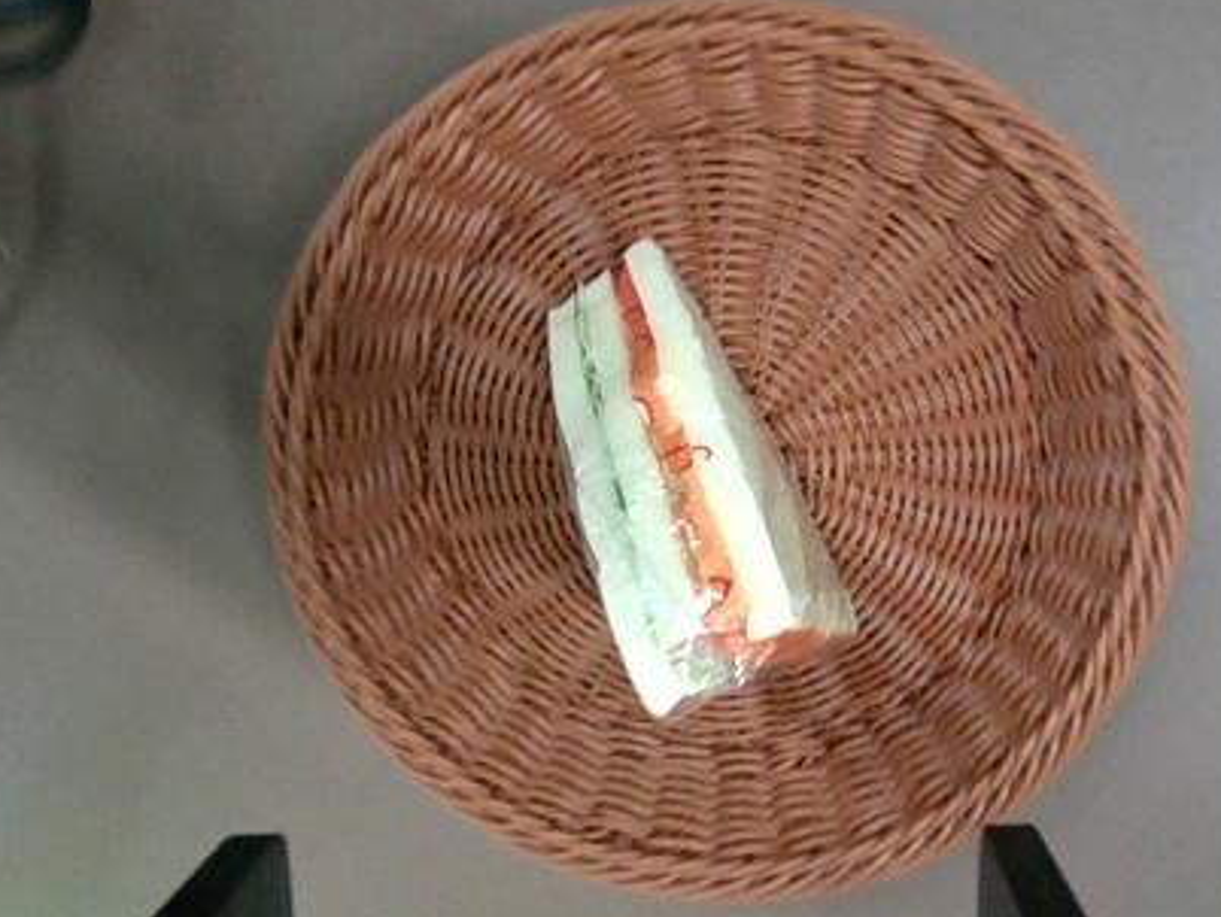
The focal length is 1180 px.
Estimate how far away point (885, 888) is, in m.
0.46
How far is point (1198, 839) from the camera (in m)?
0.45
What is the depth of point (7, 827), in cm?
46.4
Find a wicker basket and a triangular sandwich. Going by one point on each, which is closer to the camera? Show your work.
Wicker basket: pixel (997, 335), depth: about 39.9 cm
Triangular sandwich: pixel (681, 487), depth: about 33.0 cm
Comparison: 33.0 < 39.9
Answer: triangular sandwich
